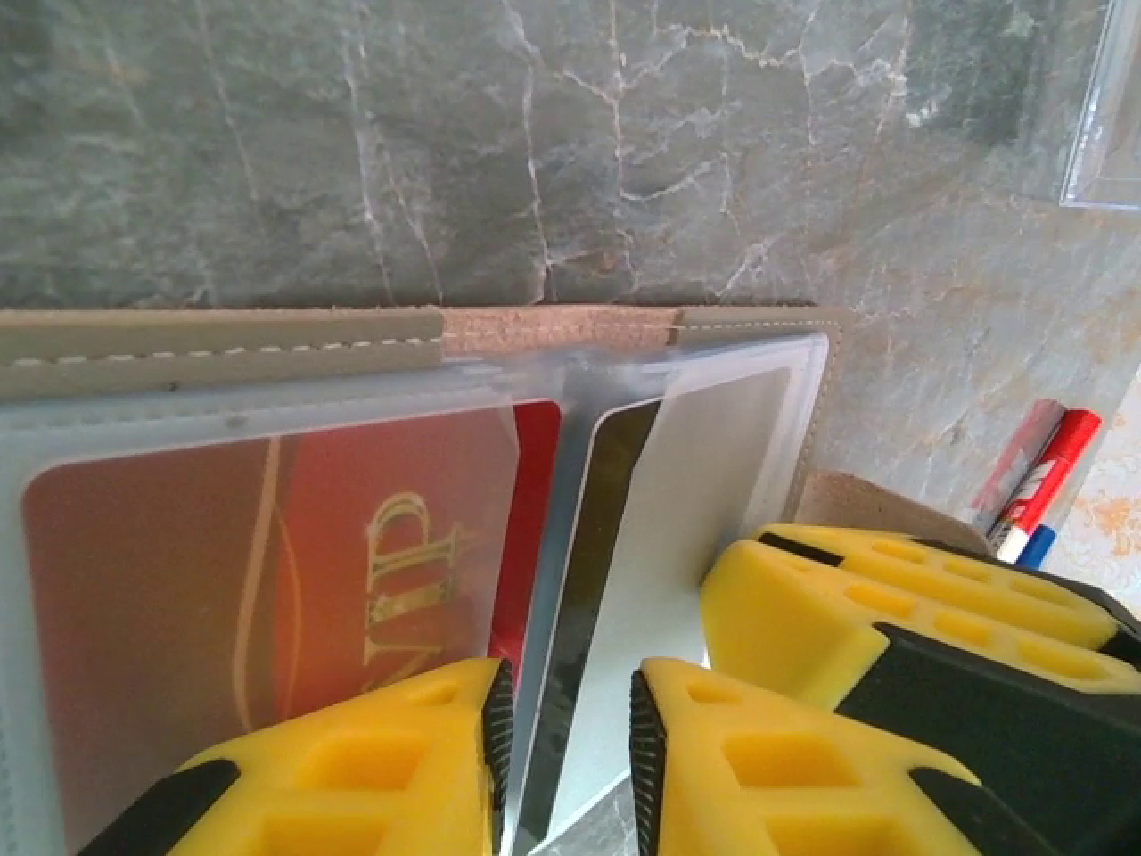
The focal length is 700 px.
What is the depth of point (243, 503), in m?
0.06
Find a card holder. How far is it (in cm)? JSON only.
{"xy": [252, 500], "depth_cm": 6.3}
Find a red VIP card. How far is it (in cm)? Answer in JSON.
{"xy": [227, 587], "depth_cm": 6.5}
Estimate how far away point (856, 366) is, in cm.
16.6
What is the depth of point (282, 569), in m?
0.07
